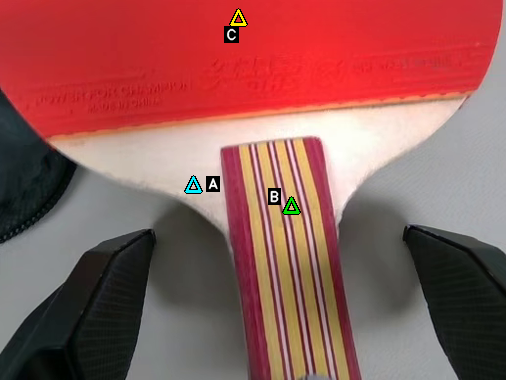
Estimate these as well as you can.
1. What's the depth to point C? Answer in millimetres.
101 millimeters.
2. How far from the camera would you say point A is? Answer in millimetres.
95 millimeters.
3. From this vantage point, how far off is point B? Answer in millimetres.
86 millimeters.
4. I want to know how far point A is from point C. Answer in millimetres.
44 millimeters.
